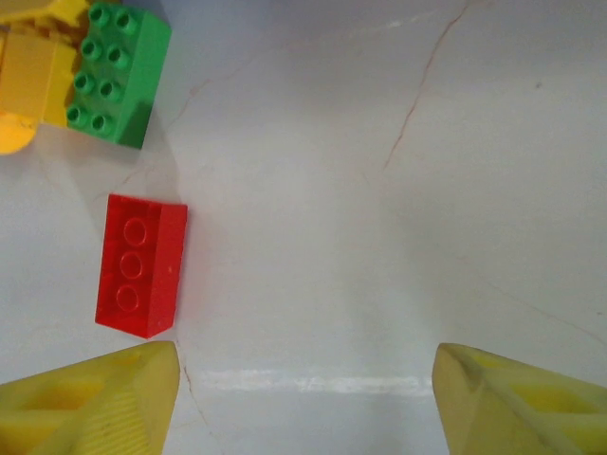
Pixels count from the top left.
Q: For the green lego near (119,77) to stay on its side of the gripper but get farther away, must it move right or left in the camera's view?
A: Left
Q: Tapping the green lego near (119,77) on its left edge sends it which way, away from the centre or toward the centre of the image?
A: Toward the centre
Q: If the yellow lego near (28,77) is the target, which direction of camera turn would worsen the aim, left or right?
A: Right
